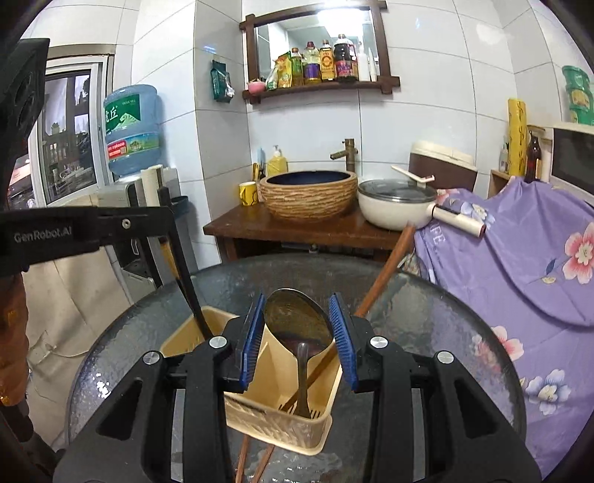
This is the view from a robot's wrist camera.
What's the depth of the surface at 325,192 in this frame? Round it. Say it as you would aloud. Twenty-nine inches
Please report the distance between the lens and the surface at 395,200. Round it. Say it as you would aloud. Twenty-five inches
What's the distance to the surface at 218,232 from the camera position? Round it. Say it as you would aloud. Thirty-five inches
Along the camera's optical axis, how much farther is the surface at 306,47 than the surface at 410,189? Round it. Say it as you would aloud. Four inches
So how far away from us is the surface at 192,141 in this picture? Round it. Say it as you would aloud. Thirty-two inches
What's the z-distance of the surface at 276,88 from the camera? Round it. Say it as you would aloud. Thirty-six inches
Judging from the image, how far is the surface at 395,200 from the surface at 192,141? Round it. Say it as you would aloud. Thirty-one inches
